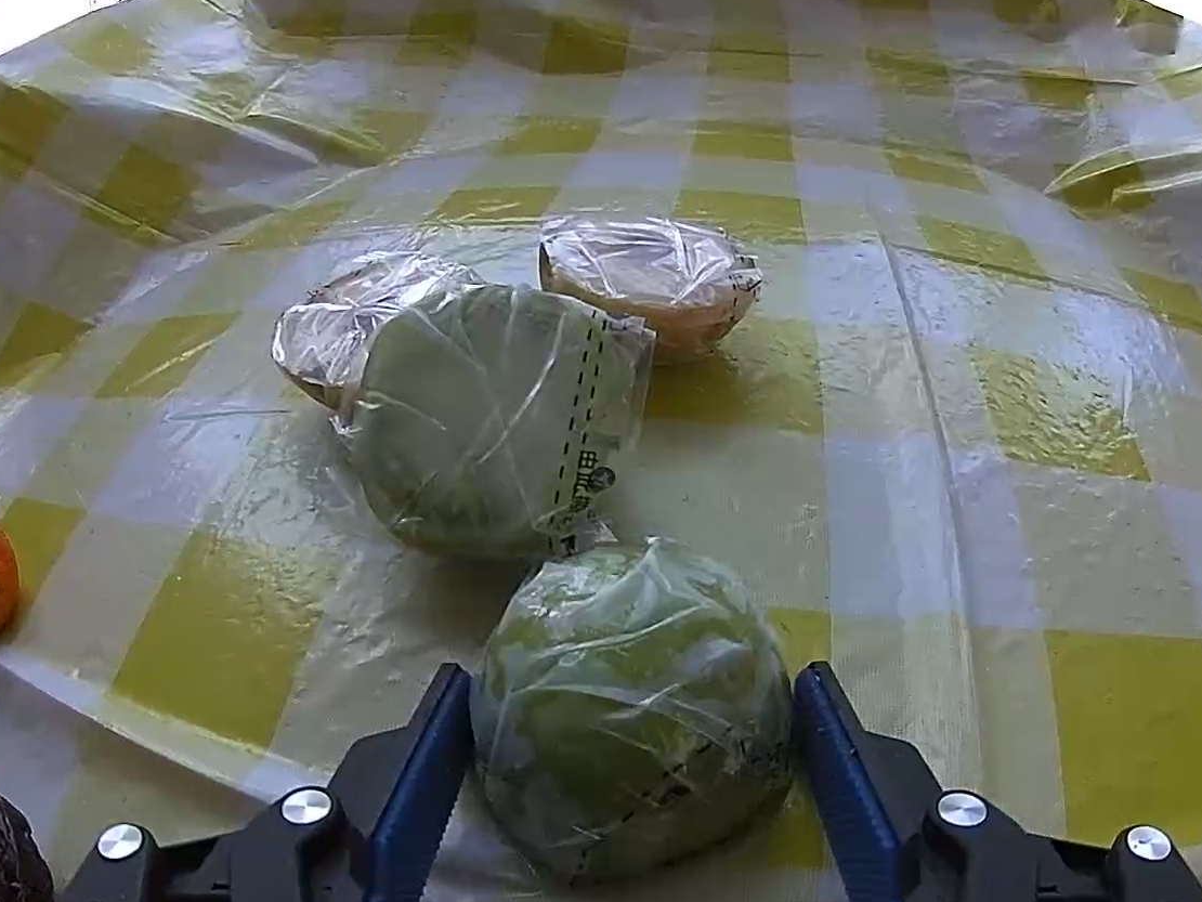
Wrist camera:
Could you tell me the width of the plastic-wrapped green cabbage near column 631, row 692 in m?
Approximately 0.053 metres.
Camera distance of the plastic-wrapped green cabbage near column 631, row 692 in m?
0.096 metres, roughly.
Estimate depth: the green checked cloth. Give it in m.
Depth: 0.180 metres.
